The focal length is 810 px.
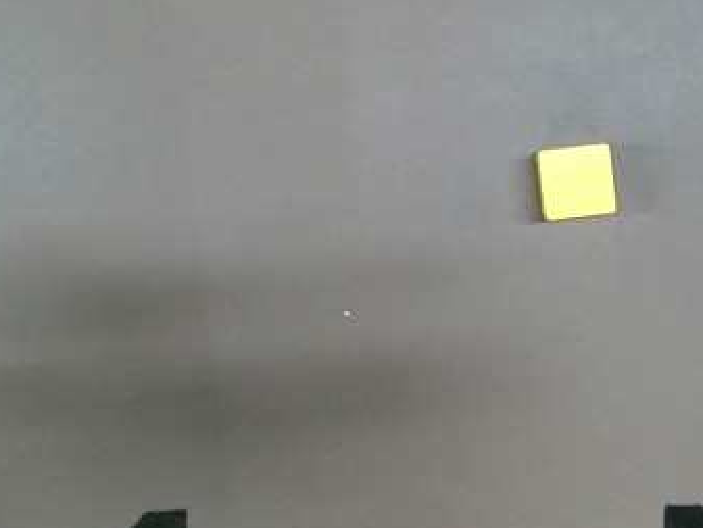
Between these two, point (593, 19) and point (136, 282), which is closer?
point (593, 19)

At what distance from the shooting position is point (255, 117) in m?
0.625

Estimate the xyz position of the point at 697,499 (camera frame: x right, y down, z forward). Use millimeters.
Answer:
(269, 185, 602)

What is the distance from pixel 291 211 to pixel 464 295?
147 millimetres

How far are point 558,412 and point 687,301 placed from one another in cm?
13.1

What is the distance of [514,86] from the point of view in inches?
23.08

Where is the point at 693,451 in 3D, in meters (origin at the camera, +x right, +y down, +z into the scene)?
(0.264, 0.146, 0.598)

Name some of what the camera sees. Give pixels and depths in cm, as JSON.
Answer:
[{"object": "block", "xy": [574, 178], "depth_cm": 55.3}]

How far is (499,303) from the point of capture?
610 mm

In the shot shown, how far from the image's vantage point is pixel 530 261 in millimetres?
602

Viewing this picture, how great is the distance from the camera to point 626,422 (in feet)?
1.983

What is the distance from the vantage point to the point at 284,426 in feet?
2.149

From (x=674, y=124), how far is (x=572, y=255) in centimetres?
12.4

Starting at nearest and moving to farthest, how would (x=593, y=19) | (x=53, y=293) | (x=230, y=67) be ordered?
(x=593, y=19) < (x=230, y=67) < (x=53, y=293)

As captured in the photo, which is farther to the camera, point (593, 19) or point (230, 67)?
point (230, 67)

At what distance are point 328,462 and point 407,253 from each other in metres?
0.178

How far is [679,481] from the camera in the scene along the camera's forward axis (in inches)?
23.73

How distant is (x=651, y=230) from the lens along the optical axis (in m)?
0.581
